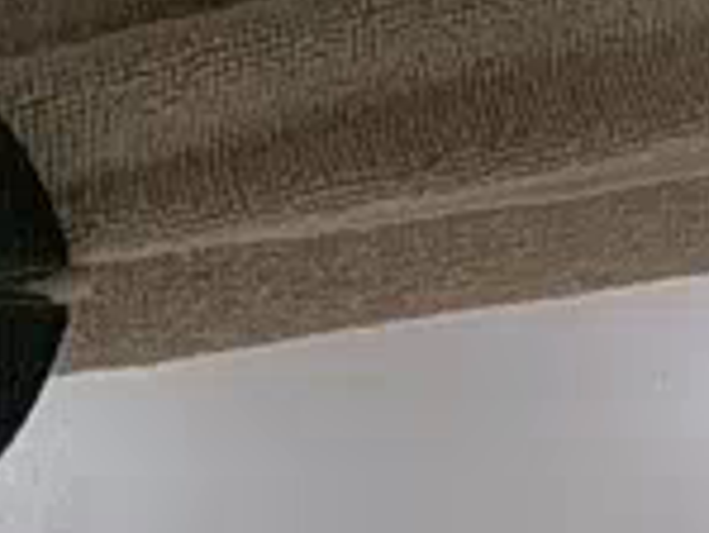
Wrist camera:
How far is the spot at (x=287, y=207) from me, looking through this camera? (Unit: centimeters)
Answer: 21.7cm
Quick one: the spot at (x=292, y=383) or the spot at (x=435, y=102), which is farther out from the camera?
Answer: the spot at (x=292, y=383)
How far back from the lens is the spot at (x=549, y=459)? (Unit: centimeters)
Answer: 32.6cm
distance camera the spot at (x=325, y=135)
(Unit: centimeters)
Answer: 21.5cm
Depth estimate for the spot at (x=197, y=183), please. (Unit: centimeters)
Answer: 21.3cm
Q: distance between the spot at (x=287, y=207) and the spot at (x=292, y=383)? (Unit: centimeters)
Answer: 9.0cm
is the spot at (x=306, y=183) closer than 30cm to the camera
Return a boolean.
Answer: true
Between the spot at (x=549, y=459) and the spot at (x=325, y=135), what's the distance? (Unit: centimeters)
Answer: 15.7cm
